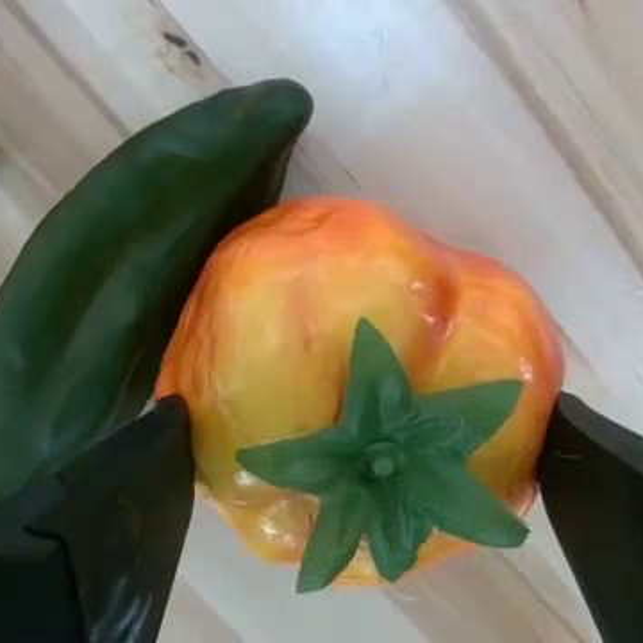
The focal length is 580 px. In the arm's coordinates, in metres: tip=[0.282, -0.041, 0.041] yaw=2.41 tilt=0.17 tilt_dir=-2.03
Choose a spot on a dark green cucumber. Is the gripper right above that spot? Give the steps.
Dark green cucumber: pixel (90, 322)
Spot straight below the gripper: (370, 423)
Error right in the image ≈ -0.062 m
Error up in the image ≈ 0.015 m
Image right, in the arm's axes = (cos(yaw), sin(yaw)) = (cos(2.41), sin(2.41)) = (-0.744, 0.668)
Image up, in the arm's axes = (-sin(yaw), cos(yaw)) = (-0.668, -0.744)
Move = error right × image right + error up × image up = -0.062 × (-0.744, 0.668) + 0.015 × (-0.668, -0.744) = (0.036, -0.053) m
Target = tip + move = (0.282, -0.041) + (0.036, -0.053) = (0.318, -0.094) m
Length of the move = √(0.036² + (-0.053)²) = 0.064 m
Lined up (within 0.02 m)? 0.064 ≥ 0.02, so no
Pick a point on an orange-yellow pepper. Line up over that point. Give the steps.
Orange-yellow pepper: pixel (340, 358)
Spot straight below the gripper: (370, 423)
Error right in the image ≈ -0.005 m
Error up in the image ≈ 0.017 m
Image right, in the arm's axes = (cos(yaw), sin(yaw)) = (cos(2.41), sin(2.41)) = (-0.744, 0.668)
Image up, in the arm's axes = (-sin(yaw), cos(yaw)) = (-0.668, -0.744)
Move = error right × image right + error up × image up = -0.005 × (-0.744, 0.668) + 0.017 × (-0.668, -0.744) = (-0.008, -0.016) m
Target = tip + move = (0.282, -0.041) + (-0.008, -0.016) = (0.274, -0.057) m
Length of the move = √((-0.008)² + (-0.016)²) = 0.018 m
Lined up to begin with (within 0.02 m)? 0.018 < 0.02, so yes
